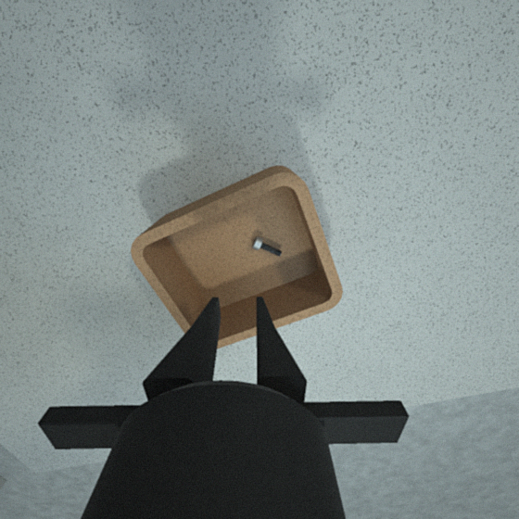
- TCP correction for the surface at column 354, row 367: right by 12.1 centimeters, down by 15.7 centimeters
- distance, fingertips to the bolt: 8.8 centimeters
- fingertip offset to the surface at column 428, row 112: right by 13.6 centimeters, up by 9.5 centimeters, forward by 10.1 centimeters
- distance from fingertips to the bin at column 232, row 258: 9.5 centimeters
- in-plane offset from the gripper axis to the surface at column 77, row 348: left by 18.3 centimeters, down by 12.6 centimeters
